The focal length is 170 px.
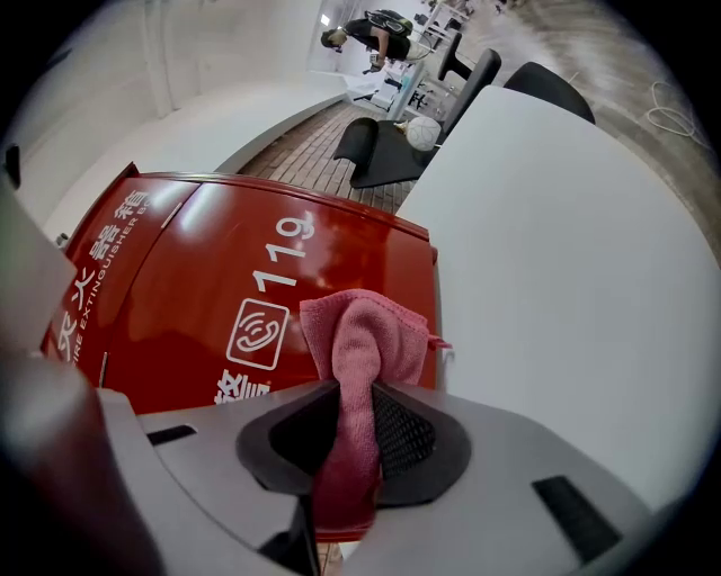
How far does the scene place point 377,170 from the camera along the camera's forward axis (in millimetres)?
665

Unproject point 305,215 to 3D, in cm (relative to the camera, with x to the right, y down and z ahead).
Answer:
(-5.1, -8.3, 15.9)

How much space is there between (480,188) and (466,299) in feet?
0.436

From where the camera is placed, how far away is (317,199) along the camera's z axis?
171 millimetres

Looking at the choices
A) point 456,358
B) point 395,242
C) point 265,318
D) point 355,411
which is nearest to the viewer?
point 355,411

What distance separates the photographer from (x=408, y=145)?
62.1cm

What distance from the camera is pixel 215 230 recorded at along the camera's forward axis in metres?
0.126

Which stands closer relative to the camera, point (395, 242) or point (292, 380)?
point (292, 380)

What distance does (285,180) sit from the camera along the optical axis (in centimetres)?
71.7

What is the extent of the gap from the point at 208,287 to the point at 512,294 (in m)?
0.239

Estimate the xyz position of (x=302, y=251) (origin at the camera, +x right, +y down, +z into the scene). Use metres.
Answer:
(-0.047, -0.040, 0.143)

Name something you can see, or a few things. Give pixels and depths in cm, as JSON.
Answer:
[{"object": "cloth", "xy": [366, 336], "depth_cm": 10.6}]

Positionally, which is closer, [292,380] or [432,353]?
[292,380]

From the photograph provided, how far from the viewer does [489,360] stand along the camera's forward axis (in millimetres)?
113

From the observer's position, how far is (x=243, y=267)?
4.84 inches

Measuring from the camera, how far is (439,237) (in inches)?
8.46

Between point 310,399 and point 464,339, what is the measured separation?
14.2 cm
